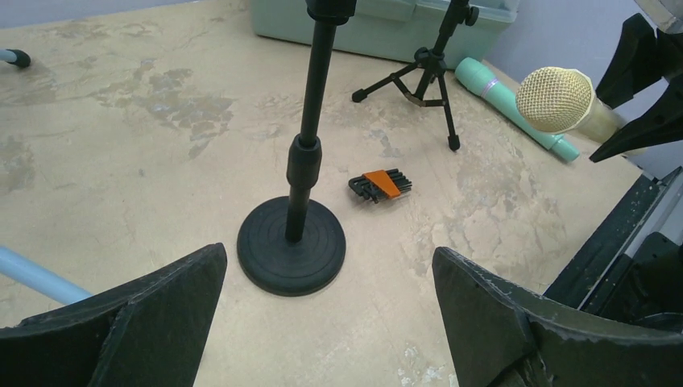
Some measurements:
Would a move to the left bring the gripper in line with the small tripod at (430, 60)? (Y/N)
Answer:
N
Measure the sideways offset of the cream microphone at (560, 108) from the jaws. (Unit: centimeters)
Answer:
Should be 15.9 cm right.
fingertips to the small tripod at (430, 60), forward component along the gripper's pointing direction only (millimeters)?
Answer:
About 365 mm.
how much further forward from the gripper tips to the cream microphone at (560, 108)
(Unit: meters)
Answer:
Close to 0.127 m.
